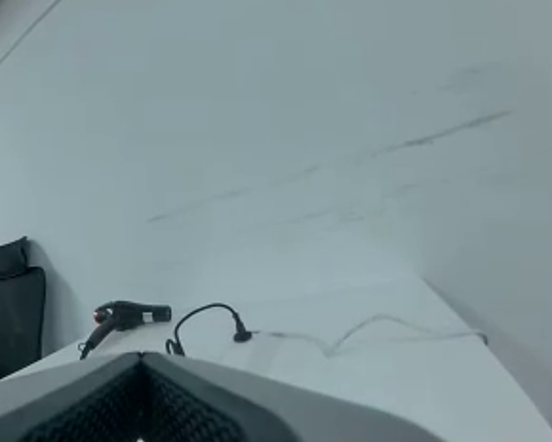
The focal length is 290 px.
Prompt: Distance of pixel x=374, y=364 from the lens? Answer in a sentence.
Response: Its depth is about 42.1cm.

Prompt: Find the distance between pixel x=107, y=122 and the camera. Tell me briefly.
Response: About 82.8cm from the camera.

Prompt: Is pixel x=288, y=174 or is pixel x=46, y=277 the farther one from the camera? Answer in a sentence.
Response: Pixel x=46, y=277 is farther.

